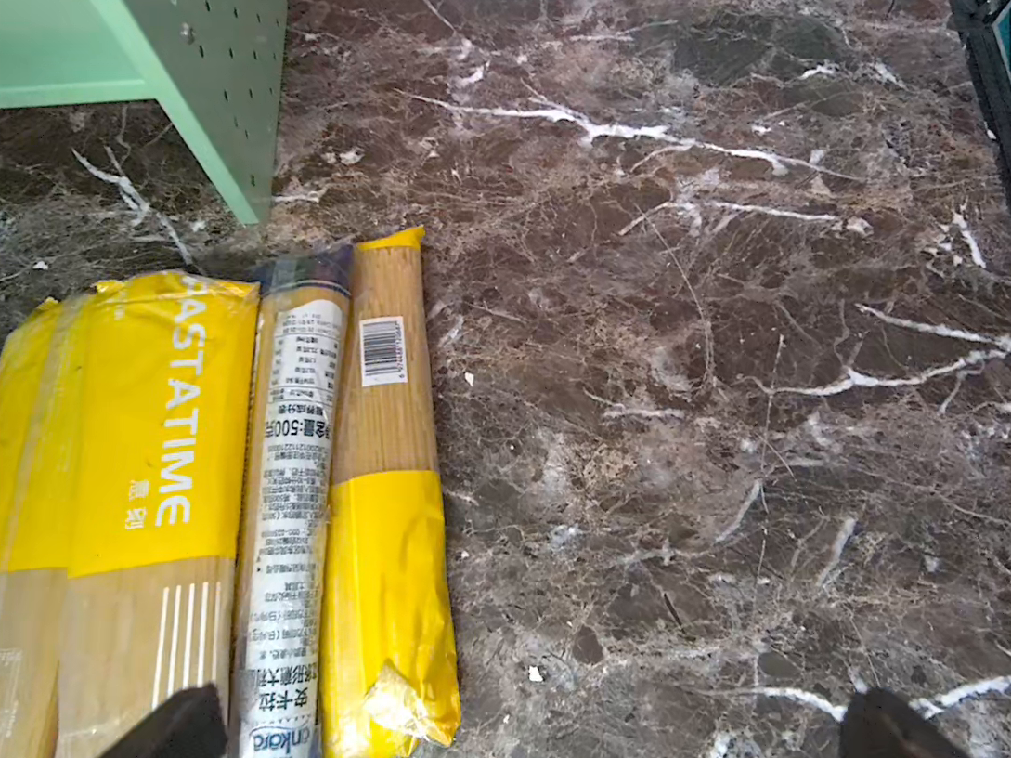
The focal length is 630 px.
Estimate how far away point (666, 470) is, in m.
0.360
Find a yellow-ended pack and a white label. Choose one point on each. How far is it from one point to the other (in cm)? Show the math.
Yellow-ended pack: at (390, 699), depth ≈ 28.7 cm
White label: at (278, 684), depth ≈ 27.8 cm
Offset across the image ≈ 4.9 cm
Depth offset = 28.7 - 27.8 = 0.9 cm
Distance = sqrt(offset across the image^2 + depth offset^2) = sqrt(4.9^2 + 0.9^2) = 5.0 cm
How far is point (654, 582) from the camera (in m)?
0.340
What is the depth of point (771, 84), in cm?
45.7
